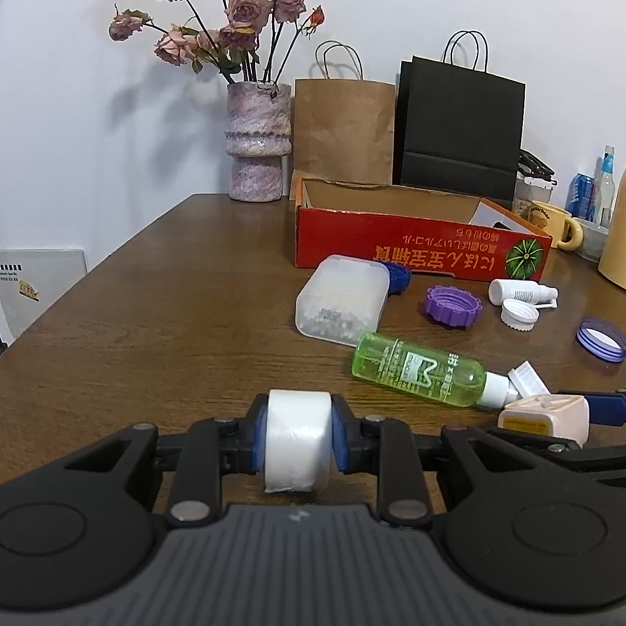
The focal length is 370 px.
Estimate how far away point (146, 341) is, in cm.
28.1
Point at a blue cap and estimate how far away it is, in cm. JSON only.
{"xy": [398, 285], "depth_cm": 36.5}
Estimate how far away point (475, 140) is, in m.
0.631
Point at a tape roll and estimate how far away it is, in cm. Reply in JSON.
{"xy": [298, 417], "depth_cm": 12.9}
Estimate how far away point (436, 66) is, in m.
0.574
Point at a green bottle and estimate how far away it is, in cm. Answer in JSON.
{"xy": [453, 379], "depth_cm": 21.8}
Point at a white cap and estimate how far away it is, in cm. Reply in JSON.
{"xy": [501, 392], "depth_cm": 21.1}
